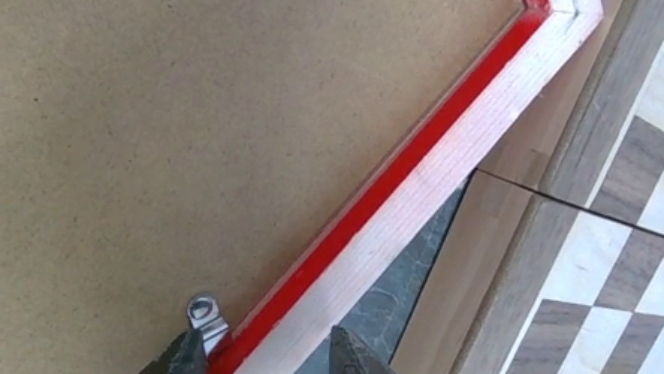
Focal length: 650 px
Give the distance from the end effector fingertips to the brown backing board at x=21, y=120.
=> Roughly 0.071 m.
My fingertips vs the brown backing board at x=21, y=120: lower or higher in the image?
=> Lower.
